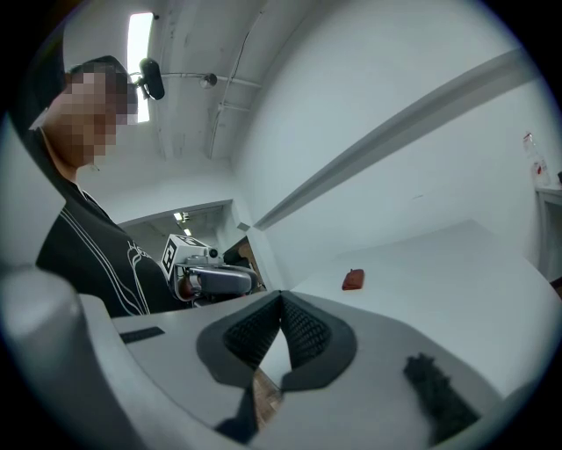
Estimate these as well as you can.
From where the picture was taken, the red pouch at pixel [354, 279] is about 517 millimeters away.
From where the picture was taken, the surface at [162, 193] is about 1718 millimeters away.
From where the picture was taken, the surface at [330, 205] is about 1164 millimeters away.
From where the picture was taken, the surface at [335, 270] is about 797 millimeters away.
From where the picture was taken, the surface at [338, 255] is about 1097 millimeters away.
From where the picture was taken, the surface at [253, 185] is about 1916 millimeters away.
